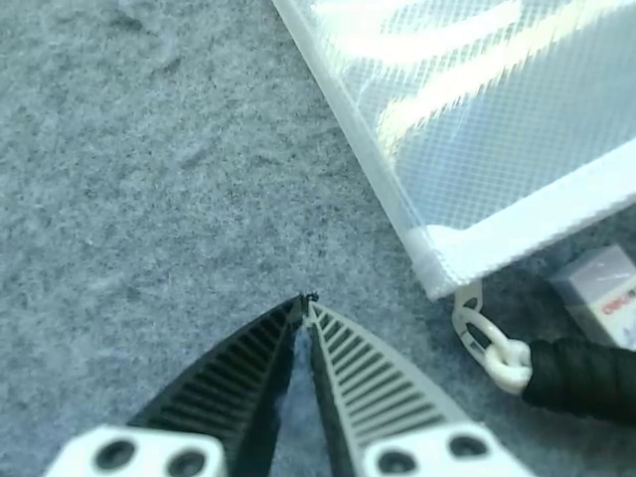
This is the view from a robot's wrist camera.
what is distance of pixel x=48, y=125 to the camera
Pixel x=48, y=125 sits about 16.6 centimeters away.
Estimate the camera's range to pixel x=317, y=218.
Pixel x=317, y=218 sits about 14.4 centimeters away.
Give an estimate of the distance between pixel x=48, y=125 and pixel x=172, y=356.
Roughly 9.7 centimeters in a straight line.
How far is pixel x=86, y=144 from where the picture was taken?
It's about 16.2 centimeters away.
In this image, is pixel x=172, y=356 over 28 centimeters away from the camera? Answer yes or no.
no
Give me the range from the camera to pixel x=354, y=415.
Somewhere near 8.4 centimeters.
